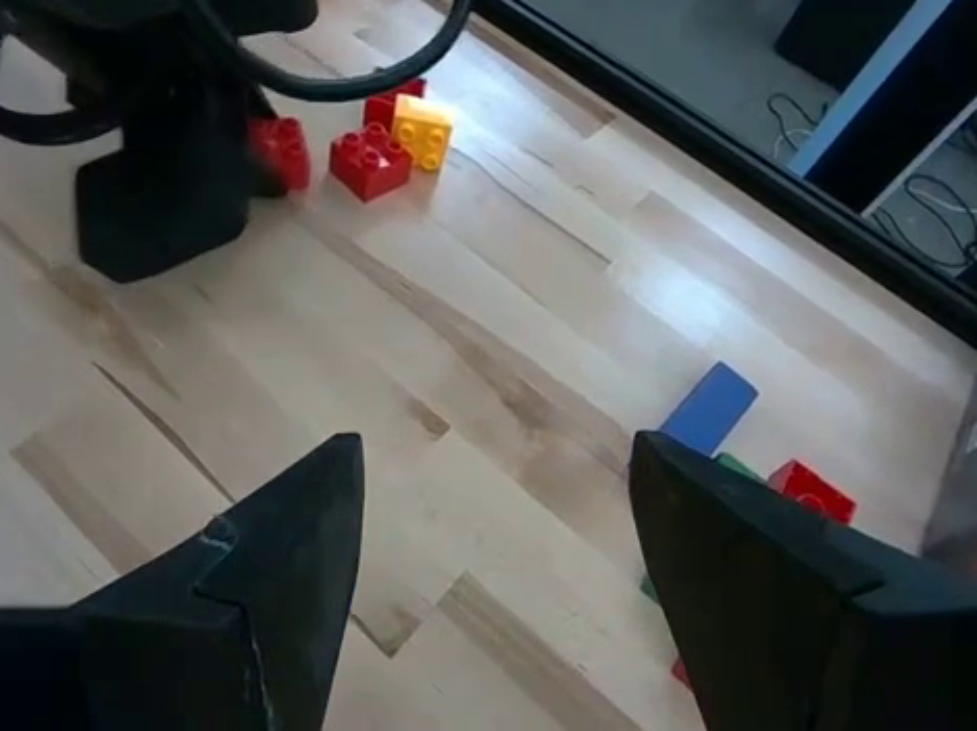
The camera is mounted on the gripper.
- If the robot finishes with the yellow cube @ (421, 125) and moves on to the blue block @ (698, 425), is its sideways motion in the image to the left or right?
= right
- Which way in the image should the blue block @ (698, 425) be dragged so it ends up nearer the yellow cube @ (421, 125), left or right?
= left
